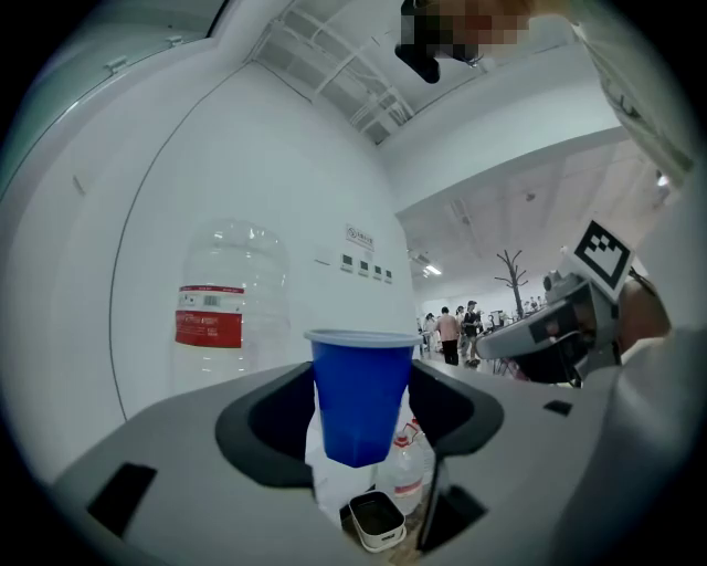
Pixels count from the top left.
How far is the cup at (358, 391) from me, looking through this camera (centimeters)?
7.0 cm.
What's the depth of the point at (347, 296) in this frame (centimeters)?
83.9 cm, roughly.
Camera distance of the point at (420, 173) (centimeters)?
137.6 cm from the camera.
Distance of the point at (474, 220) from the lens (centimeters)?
322.0 cm or so.
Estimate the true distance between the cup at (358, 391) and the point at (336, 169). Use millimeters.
Close to 1262 mm.
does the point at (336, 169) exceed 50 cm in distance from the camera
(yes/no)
Yes.
